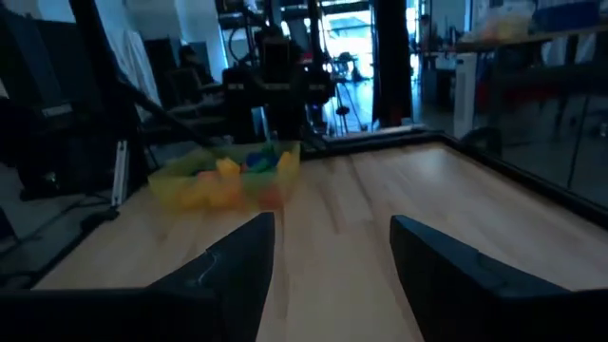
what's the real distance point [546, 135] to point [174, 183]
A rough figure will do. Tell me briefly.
From point [546, 135] to point [174, 183] it is 3.7 meters.
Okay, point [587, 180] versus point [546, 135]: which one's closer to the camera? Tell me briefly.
Of the two, point [587, 180] and point [546, 135], the one nearest the camera is point [587, 180].
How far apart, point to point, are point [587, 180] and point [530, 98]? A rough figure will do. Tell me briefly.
Measured in 3D, the distance from point [587, 180] to point [530, 98] is 1.1 meters.
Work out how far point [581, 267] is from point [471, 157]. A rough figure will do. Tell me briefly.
The real-world distance between point [581, 267] and point [471, 157] is approximately 0.3 meters.
